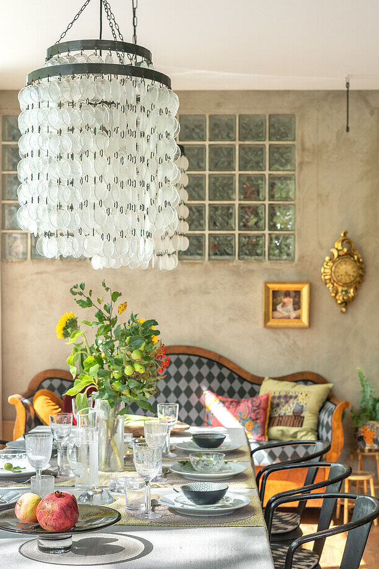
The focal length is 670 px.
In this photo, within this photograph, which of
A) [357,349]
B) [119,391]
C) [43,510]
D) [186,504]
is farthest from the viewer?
[357,349]

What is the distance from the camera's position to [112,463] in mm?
2328

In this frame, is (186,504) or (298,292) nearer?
(186,504)

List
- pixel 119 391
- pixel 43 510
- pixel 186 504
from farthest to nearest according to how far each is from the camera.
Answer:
1. pixel 119 391
2. pixel 186 504
3. pixel 43 510

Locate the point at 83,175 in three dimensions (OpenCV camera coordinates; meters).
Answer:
(-0.36, -0.37, 2.29)

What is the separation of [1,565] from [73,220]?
1.21 m

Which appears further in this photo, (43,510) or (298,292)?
(298,292)

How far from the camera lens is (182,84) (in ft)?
16.4

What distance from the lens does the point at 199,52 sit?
438 cm

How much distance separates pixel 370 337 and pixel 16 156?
3050 millimetres

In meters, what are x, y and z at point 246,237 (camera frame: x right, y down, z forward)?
(0.43, -0.36, 5.14)

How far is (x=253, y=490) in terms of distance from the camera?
2.12 m

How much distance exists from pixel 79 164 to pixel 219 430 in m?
1.55

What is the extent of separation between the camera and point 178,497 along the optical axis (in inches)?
76.9

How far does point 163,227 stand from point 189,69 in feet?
8.16

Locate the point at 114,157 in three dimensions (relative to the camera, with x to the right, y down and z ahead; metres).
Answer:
(-0.27, -0.45, 2.37)

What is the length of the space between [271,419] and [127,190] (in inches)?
106

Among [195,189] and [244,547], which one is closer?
[244,547]

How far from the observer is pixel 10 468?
7.56 ft

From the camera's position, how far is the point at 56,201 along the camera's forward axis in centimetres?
227

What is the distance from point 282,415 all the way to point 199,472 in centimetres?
246

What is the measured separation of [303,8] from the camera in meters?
3.67

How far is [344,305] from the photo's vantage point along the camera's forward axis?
16.5 ft
